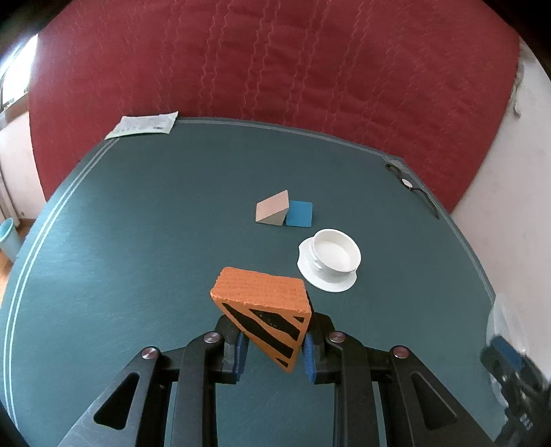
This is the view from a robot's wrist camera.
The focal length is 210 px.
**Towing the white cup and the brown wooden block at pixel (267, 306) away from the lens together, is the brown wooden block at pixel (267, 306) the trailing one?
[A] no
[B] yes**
[B]

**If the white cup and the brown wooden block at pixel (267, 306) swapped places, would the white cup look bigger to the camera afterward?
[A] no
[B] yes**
[B]

